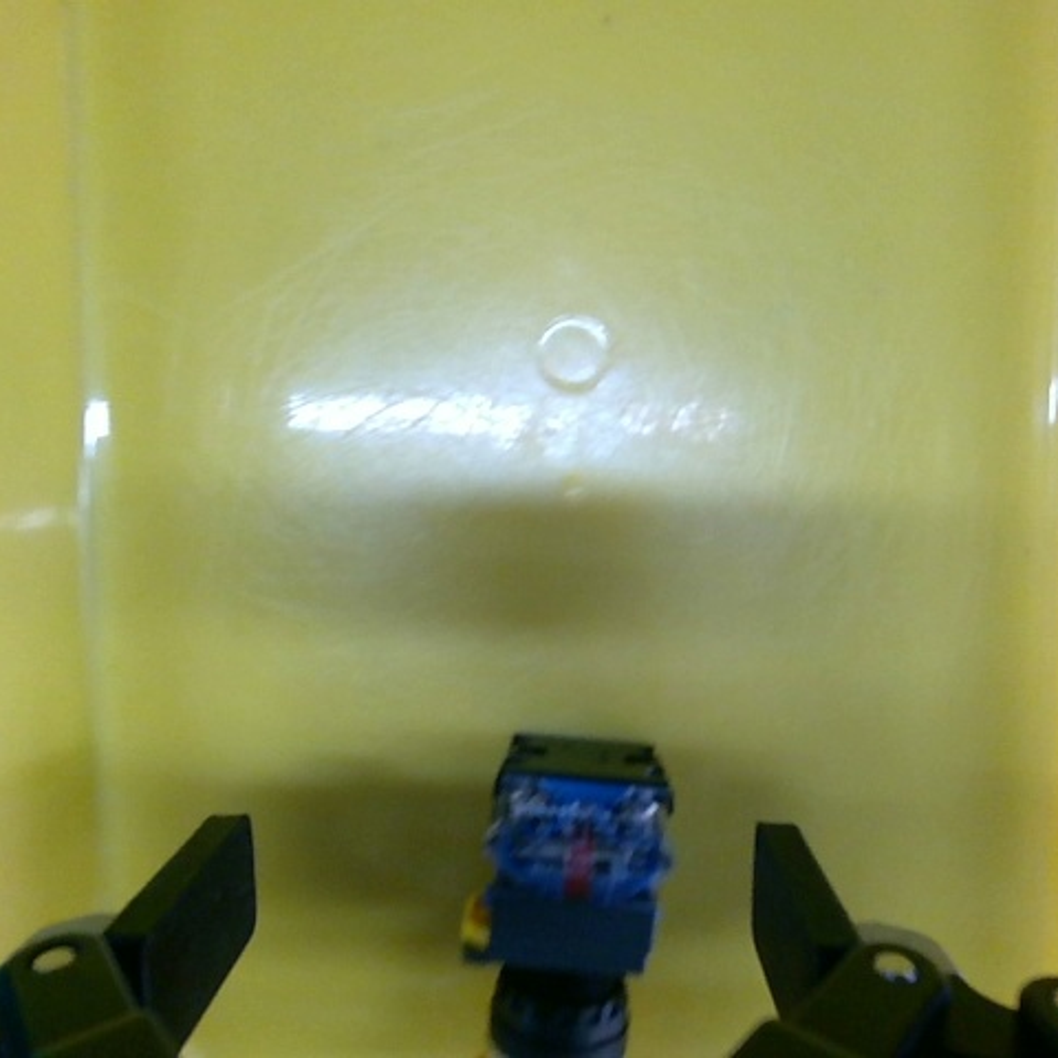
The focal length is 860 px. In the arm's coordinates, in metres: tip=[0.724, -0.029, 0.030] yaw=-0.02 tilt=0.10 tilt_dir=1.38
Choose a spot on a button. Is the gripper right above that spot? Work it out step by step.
Button: pixel (574, 871)
Where the gripper would land: (512, 831)
Offset right in the picture: about 0.011 m
Offset up in the picture: about -0.008 m
Picture right, in the arm's axes = (cos(yaw), sin(yaw)) = (cos(-0.02), sin(-0.02)) = (1.000, -0.020)
Picture up, in the arm's axes = (-sin(yaw), cos(yaw)) = (0.020, 1.000)
Move = offset right * picture right + offset up * picture up = 0.011 * (1.000, -0.020) + (-0.008) * (0.020, 1.000) = (0.011, -0.008) m
Target = tip + move = (0.724, -0.029) + (0.011, -0.008) = (0.735, -0.037) m
Length of the move = sqrt(0.011^2 + (-0.008)^2) = 0.014 m
Lined up (within 0.02 m)? 0.014 < 0.02, so yes
